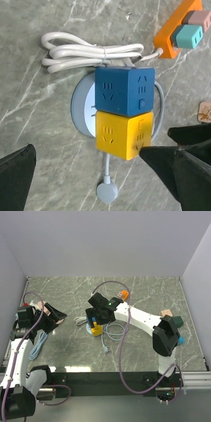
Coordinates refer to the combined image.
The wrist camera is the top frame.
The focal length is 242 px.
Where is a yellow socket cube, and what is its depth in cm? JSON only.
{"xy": [124, 136], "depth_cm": 31.5}
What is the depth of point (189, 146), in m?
0.257
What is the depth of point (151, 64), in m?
0.476
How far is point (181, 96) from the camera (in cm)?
60.2
